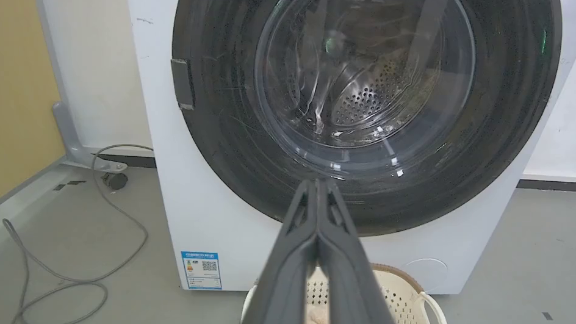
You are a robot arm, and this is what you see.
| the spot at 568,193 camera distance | 104.5 cm. |
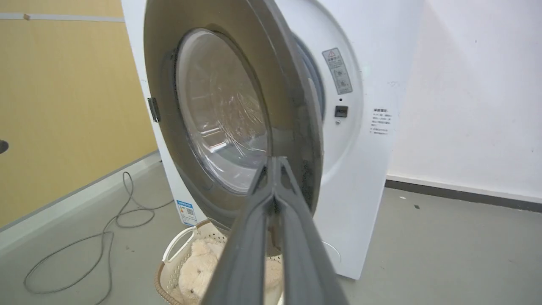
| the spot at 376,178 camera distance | 40.8 cm. |
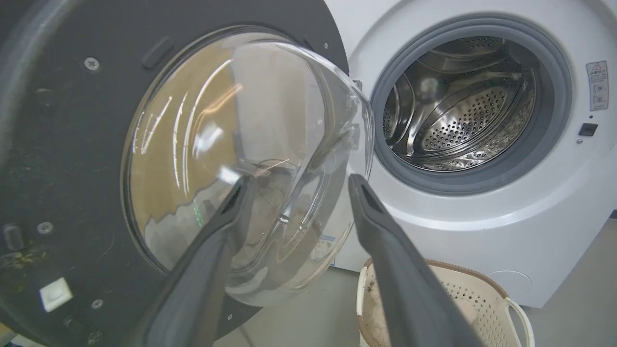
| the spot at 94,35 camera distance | 14.0 cm. |
